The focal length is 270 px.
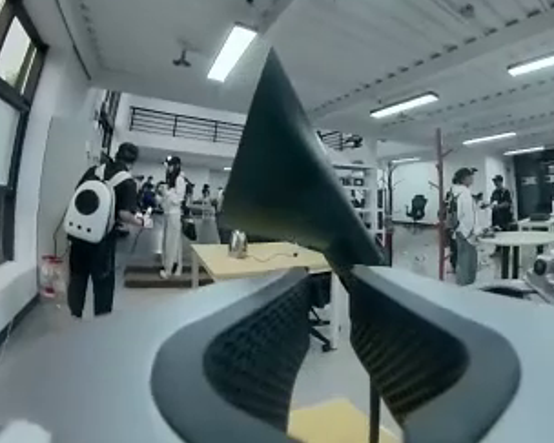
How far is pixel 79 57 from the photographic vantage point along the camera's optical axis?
2.599m

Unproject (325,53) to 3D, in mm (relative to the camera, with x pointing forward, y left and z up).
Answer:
(2645, -506, 1851)

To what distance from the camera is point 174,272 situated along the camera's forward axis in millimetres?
3714

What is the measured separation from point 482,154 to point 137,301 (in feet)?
18.501

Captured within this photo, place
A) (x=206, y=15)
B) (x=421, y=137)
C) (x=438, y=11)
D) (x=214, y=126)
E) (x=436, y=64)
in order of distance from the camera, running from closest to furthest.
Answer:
1. (x=438, y=11)
2. (x=206, y=15)
3. (x=436, y=64)
4. (x=421, y=137)
5. (x=214, y=126)

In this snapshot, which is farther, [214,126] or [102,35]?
[214,126]

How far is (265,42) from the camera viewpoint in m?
2.261

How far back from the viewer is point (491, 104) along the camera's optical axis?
3257 mm

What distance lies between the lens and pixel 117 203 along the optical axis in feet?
6.808

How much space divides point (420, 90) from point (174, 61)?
3198 mm

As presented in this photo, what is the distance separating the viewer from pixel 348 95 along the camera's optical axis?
3836 mm

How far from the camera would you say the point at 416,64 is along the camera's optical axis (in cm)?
263.4

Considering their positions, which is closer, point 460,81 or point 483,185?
point 460,81

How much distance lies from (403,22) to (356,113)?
7.500 feet

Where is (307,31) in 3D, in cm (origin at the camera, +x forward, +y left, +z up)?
(224.4, -24.8, 182.7)

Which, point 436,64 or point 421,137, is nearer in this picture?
point 436,64

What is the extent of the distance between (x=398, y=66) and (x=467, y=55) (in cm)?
90.0

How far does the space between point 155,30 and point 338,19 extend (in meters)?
1.921

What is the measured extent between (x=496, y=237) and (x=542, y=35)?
86.95 inches

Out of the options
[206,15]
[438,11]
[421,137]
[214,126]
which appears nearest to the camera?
[438,11]

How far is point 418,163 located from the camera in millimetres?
4652

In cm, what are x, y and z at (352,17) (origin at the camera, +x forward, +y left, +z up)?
(192.3, -64.0, 178.9)

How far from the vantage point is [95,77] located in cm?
331.0
